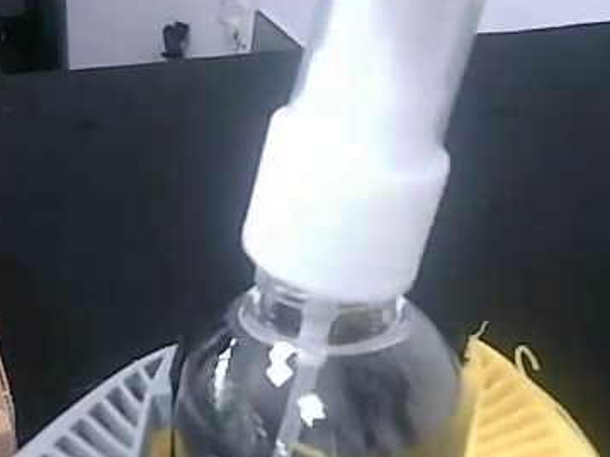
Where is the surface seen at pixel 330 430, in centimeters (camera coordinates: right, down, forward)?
(0.3, 2.7, 10.3)

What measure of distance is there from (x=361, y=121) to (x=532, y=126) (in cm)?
45.4

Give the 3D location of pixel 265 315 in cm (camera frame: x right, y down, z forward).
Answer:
(-0.5, 1.2, 10.8)

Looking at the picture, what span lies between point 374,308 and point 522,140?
1.389 feet

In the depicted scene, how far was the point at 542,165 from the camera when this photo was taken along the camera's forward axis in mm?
477

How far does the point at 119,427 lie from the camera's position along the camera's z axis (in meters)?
0.103

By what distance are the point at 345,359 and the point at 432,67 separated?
40mm

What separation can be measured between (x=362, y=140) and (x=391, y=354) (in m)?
0.031

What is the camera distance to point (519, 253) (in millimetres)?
390

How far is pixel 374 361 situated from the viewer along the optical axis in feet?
0.346

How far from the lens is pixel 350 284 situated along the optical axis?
3.98 inches

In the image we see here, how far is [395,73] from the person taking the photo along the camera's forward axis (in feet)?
0.305

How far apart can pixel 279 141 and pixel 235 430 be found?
4.0 centimetres

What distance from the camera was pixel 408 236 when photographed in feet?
0.334

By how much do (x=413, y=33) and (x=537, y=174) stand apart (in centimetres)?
39.5

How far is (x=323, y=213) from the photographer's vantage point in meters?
0.098

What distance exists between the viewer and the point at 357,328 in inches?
4.14

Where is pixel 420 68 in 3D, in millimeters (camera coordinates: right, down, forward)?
(14, -19, 93)
